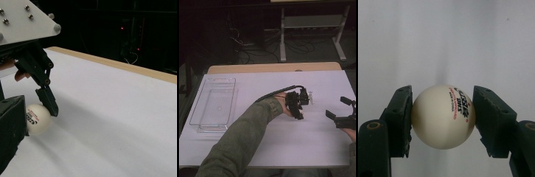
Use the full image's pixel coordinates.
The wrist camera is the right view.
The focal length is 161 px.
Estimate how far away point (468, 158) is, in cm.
15.8
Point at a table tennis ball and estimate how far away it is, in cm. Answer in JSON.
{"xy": [443, 117], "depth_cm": 7.3}
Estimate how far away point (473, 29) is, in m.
0.16
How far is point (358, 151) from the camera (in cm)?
5.3
